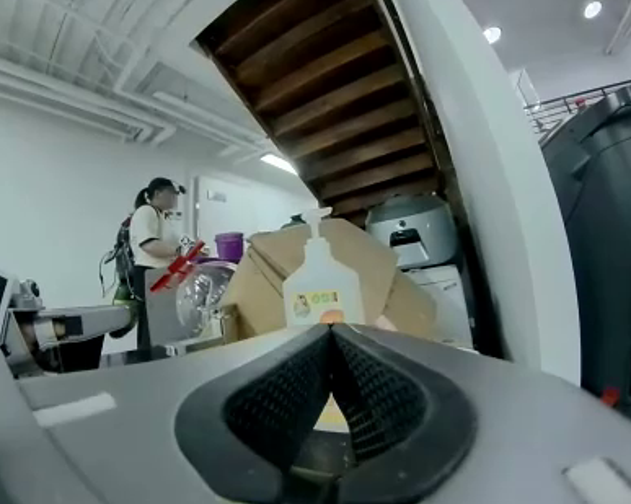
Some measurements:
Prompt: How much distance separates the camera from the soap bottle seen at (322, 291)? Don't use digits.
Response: thirty-two centimetres

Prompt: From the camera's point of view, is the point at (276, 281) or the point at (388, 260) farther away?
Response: the point at (388, 260)

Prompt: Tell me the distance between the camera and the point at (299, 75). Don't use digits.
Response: one hundred fifty-six centimetres

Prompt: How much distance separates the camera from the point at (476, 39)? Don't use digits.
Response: forty-two centimetres

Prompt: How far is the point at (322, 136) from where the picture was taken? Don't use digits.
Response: two hundred one centimetres

